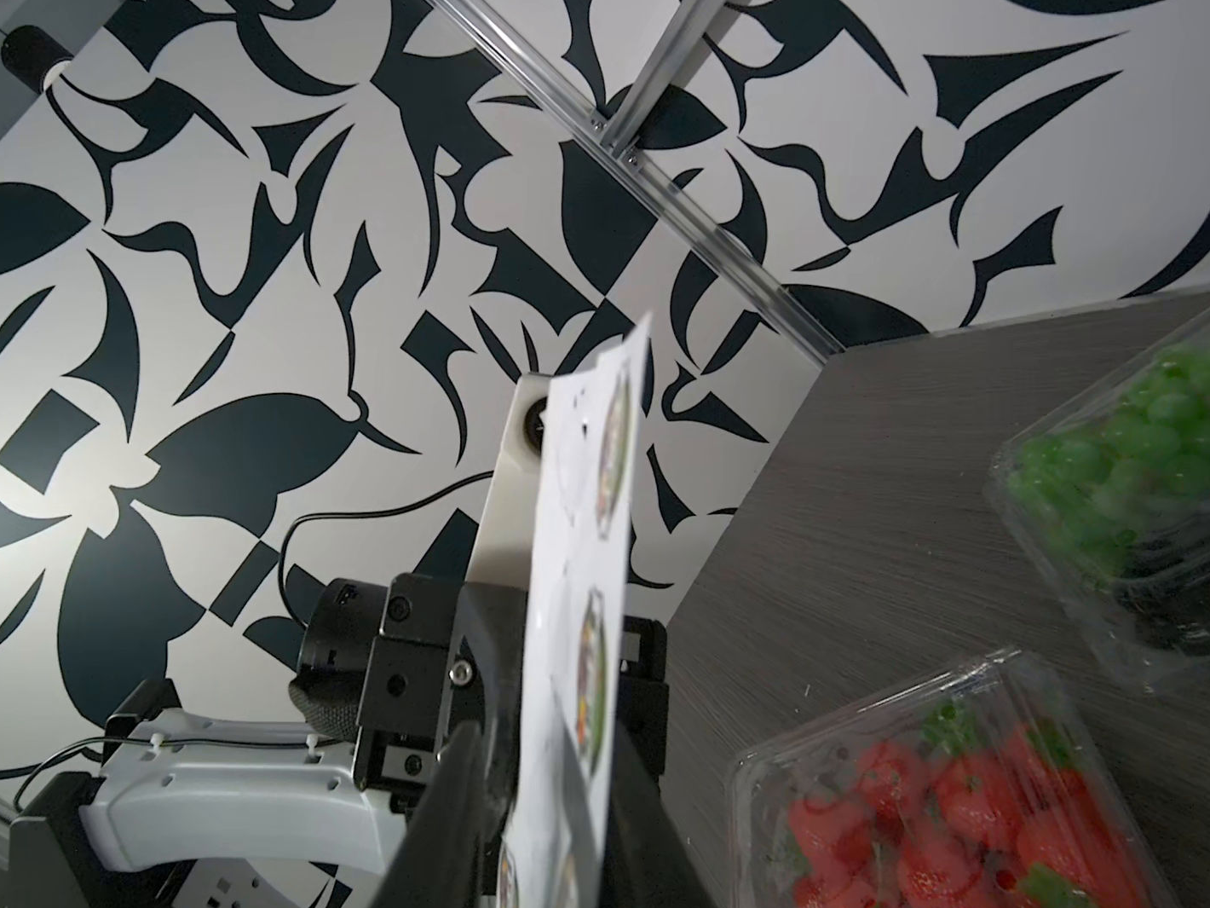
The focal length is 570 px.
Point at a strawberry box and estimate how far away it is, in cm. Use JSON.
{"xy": [937, 806], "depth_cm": 29.6}
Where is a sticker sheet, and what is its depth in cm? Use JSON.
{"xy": [607, 401], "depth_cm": 8.0}
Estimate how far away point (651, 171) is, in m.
0.760
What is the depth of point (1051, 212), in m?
0.463
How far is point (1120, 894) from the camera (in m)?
0.221
